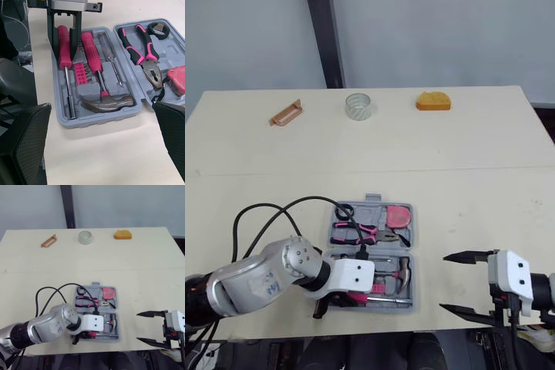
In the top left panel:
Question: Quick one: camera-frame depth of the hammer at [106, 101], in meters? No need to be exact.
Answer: 0.22m.

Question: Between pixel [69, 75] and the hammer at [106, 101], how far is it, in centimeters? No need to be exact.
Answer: 8cm.

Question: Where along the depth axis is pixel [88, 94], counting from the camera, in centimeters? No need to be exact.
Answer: 23cm.

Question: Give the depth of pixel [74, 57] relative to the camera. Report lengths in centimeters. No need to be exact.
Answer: 27cm.

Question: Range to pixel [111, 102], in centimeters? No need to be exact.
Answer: 22cm.

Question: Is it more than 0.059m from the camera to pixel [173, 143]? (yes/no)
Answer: Yes.

